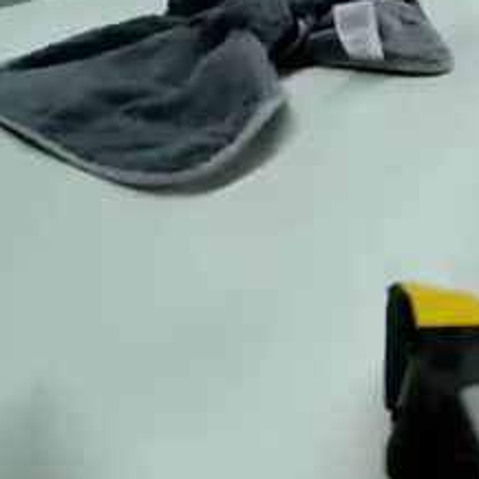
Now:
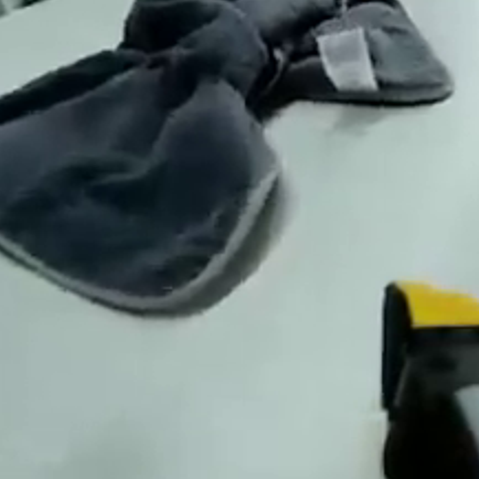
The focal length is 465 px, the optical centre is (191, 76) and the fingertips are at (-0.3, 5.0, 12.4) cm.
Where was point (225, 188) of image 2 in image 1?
[239, 101]
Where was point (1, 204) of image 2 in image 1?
[45, 114]
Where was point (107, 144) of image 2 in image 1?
[144, 80]
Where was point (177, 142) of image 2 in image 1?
[205, 74]
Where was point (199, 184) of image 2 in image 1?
[218, 100]
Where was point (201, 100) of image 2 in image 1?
[229, 45]
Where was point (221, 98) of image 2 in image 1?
[245, 43]
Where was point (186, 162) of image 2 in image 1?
[209, 86]
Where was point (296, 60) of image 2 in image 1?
[316, 31]
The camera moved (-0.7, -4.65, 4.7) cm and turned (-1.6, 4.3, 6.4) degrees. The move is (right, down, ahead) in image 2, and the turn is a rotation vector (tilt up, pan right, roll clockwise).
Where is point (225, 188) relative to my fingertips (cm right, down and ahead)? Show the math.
In image 1: (239, 101)
Lens distortion: small
Without the rotation = (239, 101) rotated by (1.6, -4.3, -6.4) degrees = (206, 84)
Shift in y = 84 - 188 = -104 px
Pixels from centre = 84 - 76 = 8 px
Depth = (focal length * move down - pixels from centre * move ahead) / shift = (465 * (-4.65) - 8 * 4.7) / (-104) = (-2162.25 - 37.6) / (-104) = -2199.85 / (-104) = 21.2 cm
Right of the camera = (x - centre x) * depth / focal length = (225 - 191) * 21.2 / 465 = 1.6 cm
Down from the camera = (y - centre y) * depth / focal length = (188 - 76) * 21.2 / 465 = 5.1 cm
From the fingertips = (right, down, depth) - fingertips = (1.6, 5.1, 21.2) - (-0.3, 5.0, 12.4) = (1.9, 0.1, 8.8) cm
Would the fingertips close on that exact spot? no
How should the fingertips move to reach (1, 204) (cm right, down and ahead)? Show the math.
In image 1: (45, 114)
Lens distortion: too large to triangulate
Depth by eye ≈ 26.0 cm
Right of the camera ≈ -11.7 cm
Down from the camera ≈ 7.8 cm
From the fingertips = (right, down, depth) - fingertips = (-11.7, 7.8, 26.0) - (-0.3, 5.0, 12.4) = (-11.4, 2.8, 13.6) cm
Would the fingertips close on that exact spot? no
